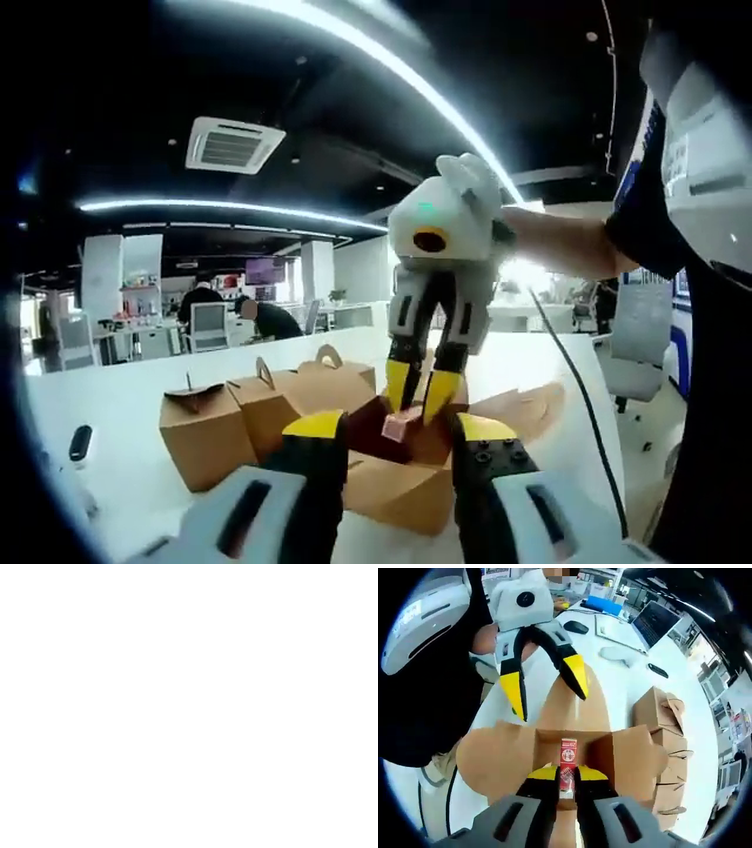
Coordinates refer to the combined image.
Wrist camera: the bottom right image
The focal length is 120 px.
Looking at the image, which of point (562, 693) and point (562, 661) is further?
point (562, 693)

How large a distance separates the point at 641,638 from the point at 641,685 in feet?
1.14

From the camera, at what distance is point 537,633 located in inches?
5.67

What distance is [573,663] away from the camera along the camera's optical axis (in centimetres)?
12.3

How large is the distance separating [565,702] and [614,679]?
0.23 m

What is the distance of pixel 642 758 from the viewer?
0.382 feet

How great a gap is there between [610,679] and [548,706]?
23.3cm

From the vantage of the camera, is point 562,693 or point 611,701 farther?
point 611,701

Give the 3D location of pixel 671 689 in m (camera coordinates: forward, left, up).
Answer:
(0.357, -0.415, 0.077)

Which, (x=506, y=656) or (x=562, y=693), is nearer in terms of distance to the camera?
(x=506, y=656)

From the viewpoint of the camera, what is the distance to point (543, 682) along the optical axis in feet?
0.91

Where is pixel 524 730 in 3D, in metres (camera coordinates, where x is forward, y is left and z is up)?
(0.132, 0.049, -0.025)

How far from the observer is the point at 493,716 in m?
0.22

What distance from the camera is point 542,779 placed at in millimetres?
80

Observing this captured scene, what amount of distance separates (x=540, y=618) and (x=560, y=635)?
4.1cm

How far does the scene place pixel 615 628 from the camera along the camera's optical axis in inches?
19.38

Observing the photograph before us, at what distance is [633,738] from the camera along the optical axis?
13.2 cm
